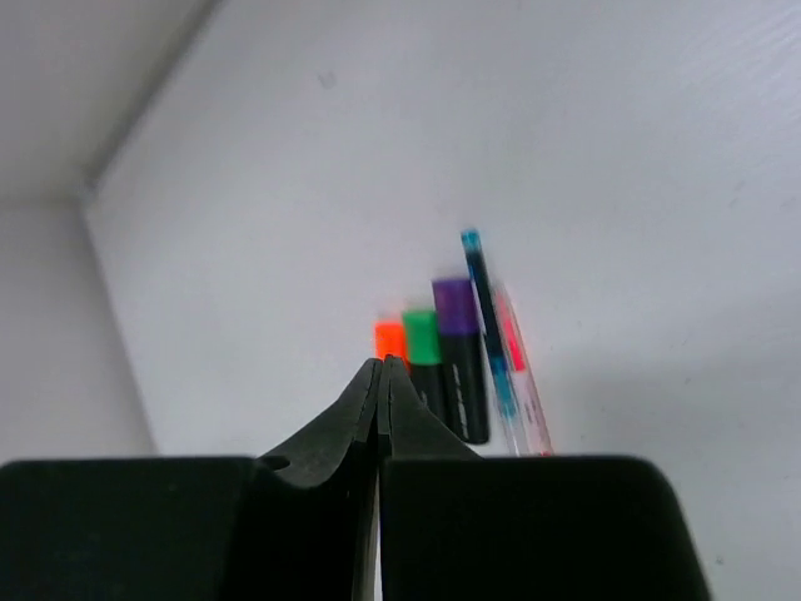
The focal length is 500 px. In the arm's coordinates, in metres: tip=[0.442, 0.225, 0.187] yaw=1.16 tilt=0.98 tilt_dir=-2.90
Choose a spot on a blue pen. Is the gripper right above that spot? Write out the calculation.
Blue pen: pixel (498, 368)
Spot straight below the gripper: (586, 307)
Gap right in the image ≈ -0.051 m
Gap up in the image ≈ -0.042 m
Image right, in the arm's axes = (cos(yaw), sin(yaw)) = (cos(1.16), sin(1.16)) = (0.399, 0.917)
Image up, in the arm's axes = (-sin(yaw), cos(yaw)) = (-0.917, 0.399)
Move = gap right * image right + gap up * image up = -0.051 * (0.399, 0.917) + (-0.042) * (-0.917, 0.399) = (0.018, -0.064) m
New position = tip + move = (0.442, 0.225) + (0.018, -0.064) = (0.460, 0.161) m
Length of the move = sqrt(0.018^2 + (-0.064)^2) = 0.066 m
Lined up (within 0.02 m)? 0.066 >= 0.02, so no
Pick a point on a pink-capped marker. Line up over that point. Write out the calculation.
Pink-capped marker: pixel (538, 437)
Spot straight below the gripper: (586, 307)
Gap right in the image ≈ -0.026 m
Gap up in the image ≈ -0.080 m
Image right, in the arm's axes = (cos(yaw), sin(yaw)) = (cos(1.16), sin(1.16)) = (0.399, 0.917)
Image up, in the arm's axes = (-sin(yaw), cos(yaw)) = (-0.917, 0.399)
Move = gap right * image right + gap up * image up = -0.026 * (0.399, 0.917) + (-0.080) * (-0.917, 0.399) = (0.063, -0.056) m
New position = tip + move = (0.442, 0.225) + (0.063, -0.056) = (0.505, 0.169) m
Length of the move = sqrt(0.063^2 + (-0.056)^2) = 0.084 m
Lined up before moving (within 0.02 m)? 0.084 >= 0.02, so no
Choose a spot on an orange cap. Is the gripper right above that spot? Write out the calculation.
Orange cap: pixel (391, 337)
Spot straight below the gripper: (586, 307)
Gap right in the image ≈ -0.126 m
Gap up in the image ≈ -0.030 m
Image right, in the arm's axes = (cos(yaw), sin(yaw)) = (cos(1.16), sin(1.16)) = (0.399, 0.917)
Image up, in the arm's axes = (-sin(yaw), cos(yaw)) = (-0.917, 0.399)
Move = gap right * image right + gap up * image up = -0.126 * (0.399, 0.917) + (-0.030) * (-0.917, 0.399) = (-0.023, -0.128) m
New position = tip + move = (0.442, 0.225) + (-0.023, -0.128) = (0.419, 0.097) m
Length of the move = sqrt((-0.023)^2 + (-0.128)^2) = 0.130 m
Lined up (within 0.02 m)? 0.130 >= 0.02, so no
